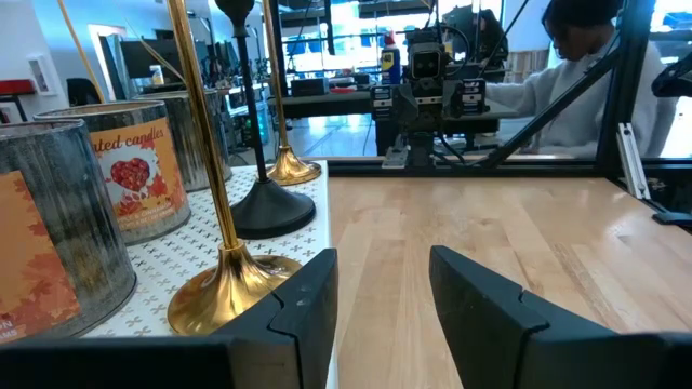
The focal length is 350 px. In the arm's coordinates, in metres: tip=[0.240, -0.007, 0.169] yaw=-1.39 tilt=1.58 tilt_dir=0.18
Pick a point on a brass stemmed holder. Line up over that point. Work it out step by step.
Brass stemmed holder: at (229, 286)
Spot straight below the gripper: below the image
Gap right in the image ≈ -0.062 m
Gap up in the image ≈ 0.031 m
Image right, in the arm's axes = (cos(yaw), sin(yaw)) = (cos(-1.39), sin(-1.39)) = (0.180, -0.984)
Image up, in the arm's axes = (-sin(yaw), cos(yaw)) = (0.984, 0.180)
Move = gap right · image right + gap up · image up = -0.062 · (0.180, -0.984) + 0.031 · (0.984, 0.180) = (0.019, 0.067) m
Goal = tip + move = (0.240, -0.007) + (0.019, 0.067) = (0.259, 0.060) m
Length of the move = √(0.019² + 0.067²) = 0.070 m
Lined up before moving (within 0.02 m)? 0.070 ≥ 0.02, so no
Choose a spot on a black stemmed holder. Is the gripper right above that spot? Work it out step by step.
Black stemmed holder: at (275, 211)
Spot straight below the gripper: below the image
Gap right in the image ≈ -0.062 m
Gap up in the image ≈ 0.128 m
Image right, in the arm's axes = (cos(yaw), sin(yaw)) = (cos(-1.39), sin(-1.39)) = (0.180, -0.984)
Image up, in the arm's axes = (-sin(yaw), cos(yaw)) = (0.984, 0.180)
Move = gap right · image right + gap up · image up = -0.062 · (0.180, -0.984) + 0.128 · (0.984, 0.180) = (0.115, 0.084) m
Goal = tip + move = (0.240, -0.007) + (0.115, 0.084) = (0.355, 0.077) m
Length of the move = √(0.115² + 0.084²) = 0.142 m
Lined up (within 0.02 m)? 0.142 ≥ 0.02, so no
